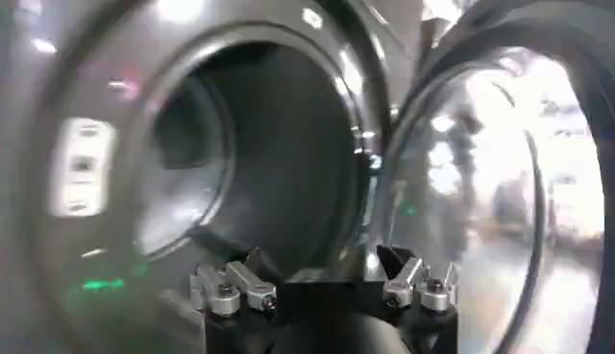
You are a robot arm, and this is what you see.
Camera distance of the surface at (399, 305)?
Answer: 0.127 meters
